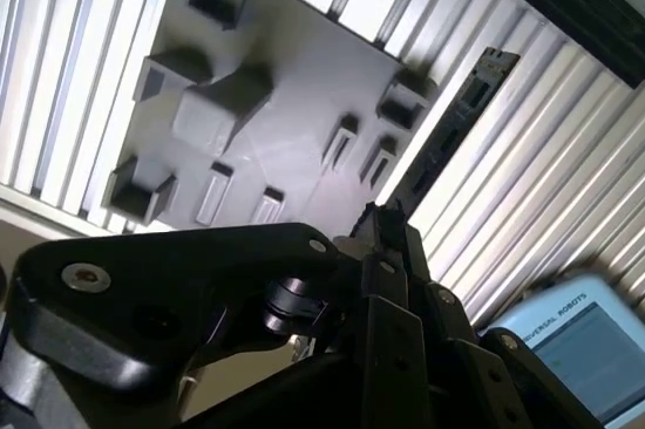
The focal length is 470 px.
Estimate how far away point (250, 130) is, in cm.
37.5
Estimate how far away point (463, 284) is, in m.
0.46
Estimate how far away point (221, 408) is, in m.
0.07
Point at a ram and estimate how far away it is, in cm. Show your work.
Pixel: (459, 121)
Endpoints: (399, 207), (503, 51)
Size in the image = sqrt((503 - 399)^2 + (207 - 51)^2) = 187 px
Actual size ≈ 6.1 cm
Distance from the camera = focal length * actual size / size in the image = 470 * 6.1 / 187 = 15.3 cm
